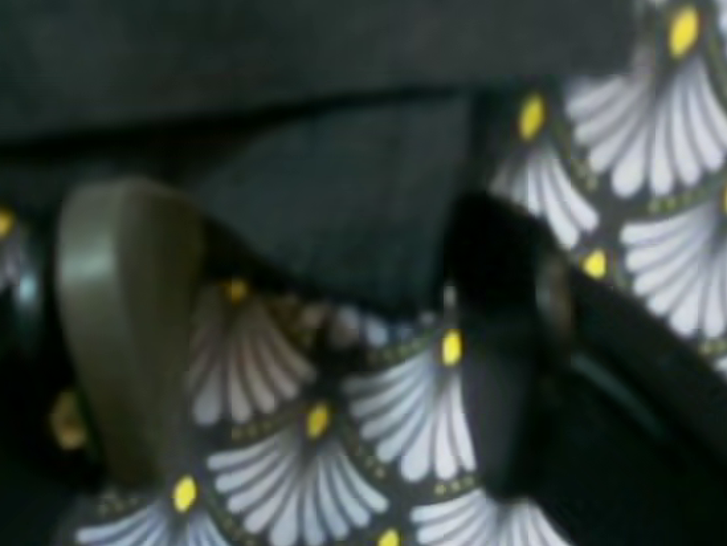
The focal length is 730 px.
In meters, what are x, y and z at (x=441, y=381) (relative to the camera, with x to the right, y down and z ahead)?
(0.013, 0.019, 0.128)

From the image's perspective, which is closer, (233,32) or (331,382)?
(233,32)

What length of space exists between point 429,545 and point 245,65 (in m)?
0.090

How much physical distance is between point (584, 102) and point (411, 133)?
3.1 centimetres

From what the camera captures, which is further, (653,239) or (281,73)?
(653,239)

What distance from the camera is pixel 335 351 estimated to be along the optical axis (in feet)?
0.407

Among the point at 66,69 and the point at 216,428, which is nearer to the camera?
the point at 66,69

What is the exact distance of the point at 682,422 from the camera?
6.7 centimetres

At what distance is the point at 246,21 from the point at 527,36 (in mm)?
42

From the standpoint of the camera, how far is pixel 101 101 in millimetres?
103

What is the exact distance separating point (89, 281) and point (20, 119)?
4.0cm

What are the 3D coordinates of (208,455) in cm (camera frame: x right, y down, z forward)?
(-2.7, 3.2, 12.4)

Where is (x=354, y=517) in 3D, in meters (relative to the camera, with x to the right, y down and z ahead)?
(-0.002, 0.045, 0.131)

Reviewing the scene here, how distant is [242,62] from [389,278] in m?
0.038

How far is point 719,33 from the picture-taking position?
0.400 ft

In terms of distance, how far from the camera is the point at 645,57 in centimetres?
12.1

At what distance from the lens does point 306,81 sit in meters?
0.107

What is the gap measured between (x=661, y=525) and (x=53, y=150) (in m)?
0.093

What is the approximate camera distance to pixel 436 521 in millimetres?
133

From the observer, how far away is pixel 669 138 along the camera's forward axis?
4.90 inches

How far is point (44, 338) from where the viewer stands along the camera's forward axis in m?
0.077
